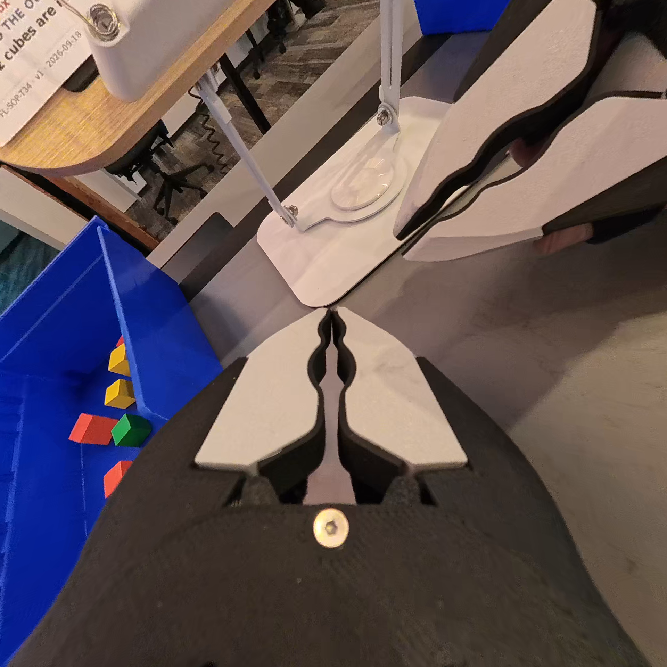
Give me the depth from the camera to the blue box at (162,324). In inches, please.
~8.5in.

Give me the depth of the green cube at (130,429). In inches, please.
~9.7in.

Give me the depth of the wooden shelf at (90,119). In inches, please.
~4.9in.

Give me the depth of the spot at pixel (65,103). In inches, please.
~4.8in.

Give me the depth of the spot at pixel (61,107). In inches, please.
~4.8in.

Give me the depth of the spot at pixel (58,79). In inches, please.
~4.7in.

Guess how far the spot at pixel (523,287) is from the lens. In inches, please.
~6.8in.

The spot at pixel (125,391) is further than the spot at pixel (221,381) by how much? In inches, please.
~7.9in.

